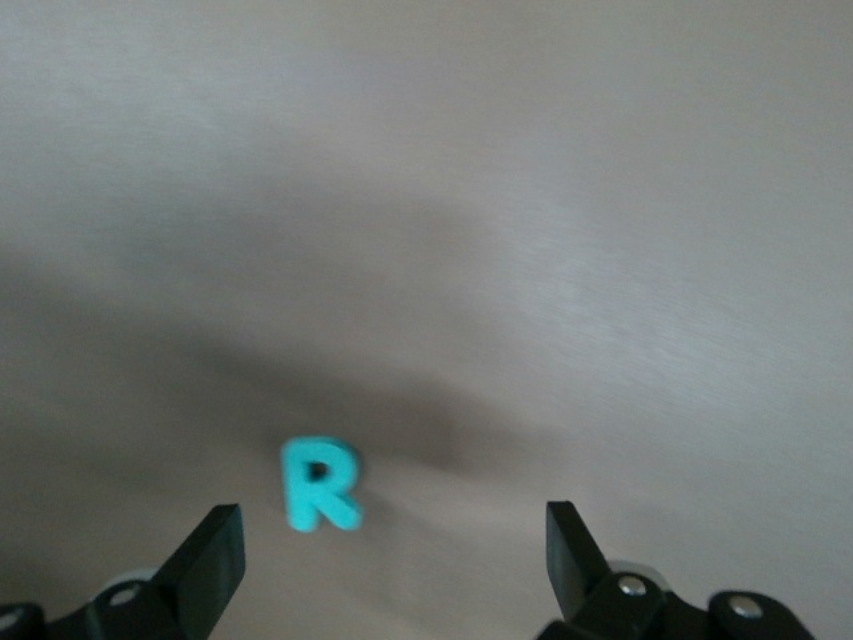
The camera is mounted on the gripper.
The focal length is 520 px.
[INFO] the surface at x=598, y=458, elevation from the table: 0 mm.
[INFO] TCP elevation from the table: 31 mm.
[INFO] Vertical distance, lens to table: 189 mm.
